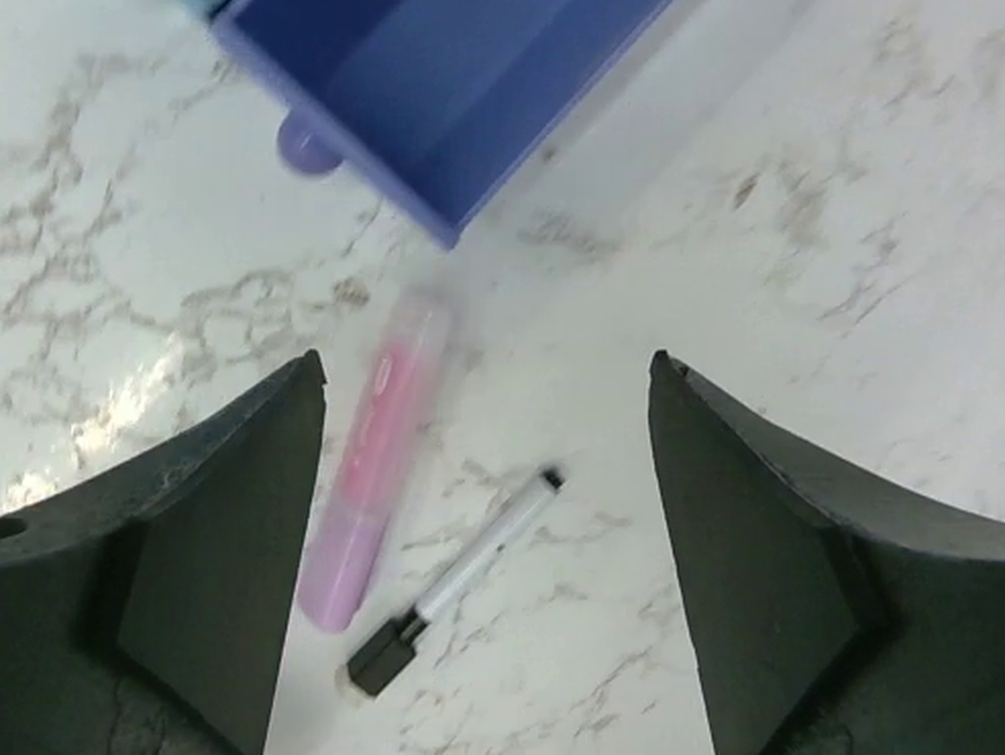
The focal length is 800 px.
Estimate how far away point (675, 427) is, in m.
0.127
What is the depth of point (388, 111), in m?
0.254
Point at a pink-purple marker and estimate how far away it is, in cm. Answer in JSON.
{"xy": [372, 490], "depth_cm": 26.3}
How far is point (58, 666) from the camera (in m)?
0.060
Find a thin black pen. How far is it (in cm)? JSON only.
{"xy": [459, 582], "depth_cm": 29.4}
